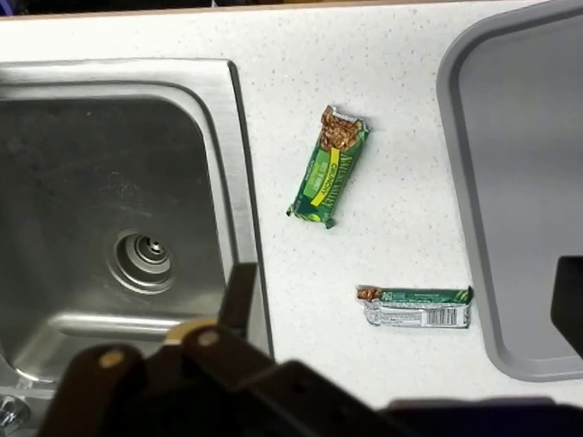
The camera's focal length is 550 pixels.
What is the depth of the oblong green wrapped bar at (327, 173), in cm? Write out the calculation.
True size ≈ 11.7 cm
Edge pixels: (310, 221), (348, 116)
Apparent size = sqrt((348 - 310)^2 + (221 - 116)^2) = 112 px
Depth = focal length * true size / apparent size = 550 * 11.7 / 112 = 57.5 cm
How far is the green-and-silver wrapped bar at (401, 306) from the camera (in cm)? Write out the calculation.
True size ≈ 11.8 cm
Edge pixels: (363, 306), (469, 307)
Apparent size = sqrt((469 - 363)^2 + (307 - 306)^2) = 106 px
Depth = focal length * true size / apparent size = 550 * 11.8 / 106 = 61.2 cm
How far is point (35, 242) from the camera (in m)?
0.823
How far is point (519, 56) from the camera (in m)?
0.482
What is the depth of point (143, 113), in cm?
70.4
